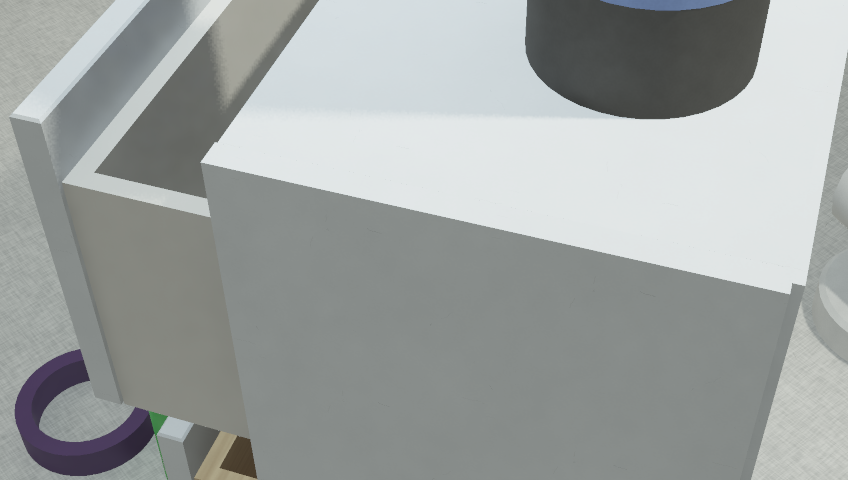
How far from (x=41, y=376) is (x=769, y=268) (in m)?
0.702

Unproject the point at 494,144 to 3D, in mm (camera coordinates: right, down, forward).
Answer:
(21, -29, 385)

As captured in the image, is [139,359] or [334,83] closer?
[334,83]

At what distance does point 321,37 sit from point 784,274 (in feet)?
0.570

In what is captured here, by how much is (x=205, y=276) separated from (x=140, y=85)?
0.268 ft

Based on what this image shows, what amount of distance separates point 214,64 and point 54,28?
845 millimetres

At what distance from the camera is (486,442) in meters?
0.427

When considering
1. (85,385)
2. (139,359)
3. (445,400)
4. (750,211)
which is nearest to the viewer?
(750,211)

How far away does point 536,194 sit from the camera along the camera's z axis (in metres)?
0.369

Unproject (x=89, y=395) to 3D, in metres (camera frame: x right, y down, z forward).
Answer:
(-0.250, 0.116, 0.949)

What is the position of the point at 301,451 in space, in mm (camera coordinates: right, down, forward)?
(-45, 78, 469)

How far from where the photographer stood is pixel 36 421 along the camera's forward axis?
92.2 centimetres

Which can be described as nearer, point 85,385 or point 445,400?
point 445,400

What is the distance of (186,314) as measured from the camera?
18.27 inches

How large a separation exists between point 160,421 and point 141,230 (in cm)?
40.7

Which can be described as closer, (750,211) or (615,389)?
(750,211)

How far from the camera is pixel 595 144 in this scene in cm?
38.4

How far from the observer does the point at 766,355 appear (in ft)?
1.169

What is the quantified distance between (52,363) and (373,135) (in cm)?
62.2

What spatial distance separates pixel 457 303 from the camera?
385 mm

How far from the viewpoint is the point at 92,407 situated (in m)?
0.941

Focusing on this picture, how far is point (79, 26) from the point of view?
1.295 meters

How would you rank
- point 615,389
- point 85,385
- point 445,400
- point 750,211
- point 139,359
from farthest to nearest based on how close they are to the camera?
point 85,385, point 139,359, point 445,400, point 615,389, point 750,211
